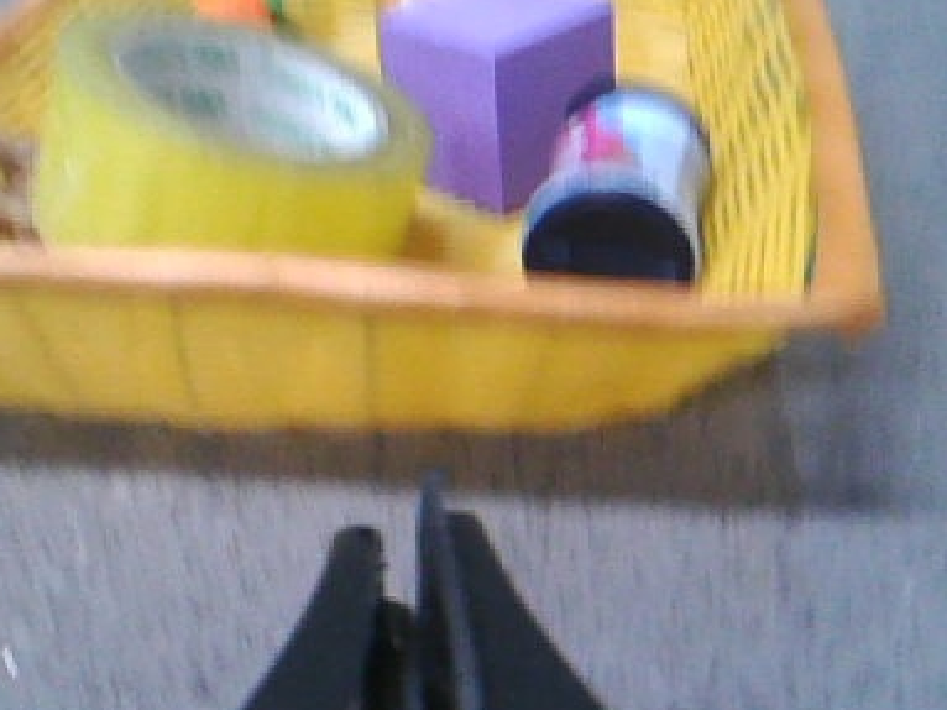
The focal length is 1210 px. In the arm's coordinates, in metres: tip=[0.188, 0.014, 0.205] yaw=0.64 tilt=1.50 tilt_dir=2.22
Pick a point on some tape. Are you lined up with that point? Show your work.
Tape: at (194, 132)
Spot straight below the gripper: below the picture
Gap right in the picture: about -0.056 m
Gap up in the picture: about 0.208 m
Picture right, in the arm's axes = (cos(yaw), sin(yaw)) = (cos(0.64), sin(0.64)) = (0.802, 0.597)
Picture up, in the arm's axes = (-sin(yaw), cos(yaw)) = (-0.597, 0.802)
Move = gap right * picture right + gap up * picture up = -0.056 * (0.802, 0.597) + 0.208 * (-0.597, 0.802) = (-0.169, 0.133) m
Goal = tip + move = (0.188, 0.014) + (-0.169, 0.133) = (0.019, 0.147) m
Length of the move = sqrt((-0.169)^2 + 0.133^2) = 0.215 m
Lined up (within 0.02 m)? 0.215 >= 0.02, so no
